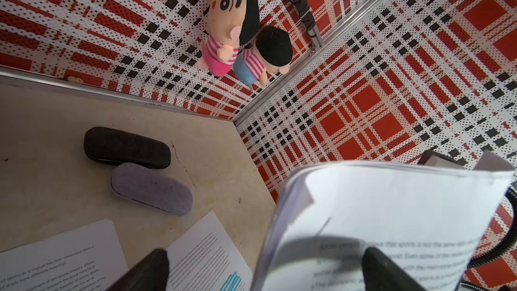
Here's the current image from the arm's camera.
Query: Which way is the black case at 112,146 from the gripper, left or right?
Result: left
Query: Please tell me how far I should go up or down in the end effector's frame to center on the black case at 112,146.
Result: down: 3.4 in
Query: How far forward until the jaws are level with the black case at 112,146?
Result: about 10.5 in
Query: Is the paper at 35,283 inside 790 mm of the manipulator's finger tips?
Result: yep
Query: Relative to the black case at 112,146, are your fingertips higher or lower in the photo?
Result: lower
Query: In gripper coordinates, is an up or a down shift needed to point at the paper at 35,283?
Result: down
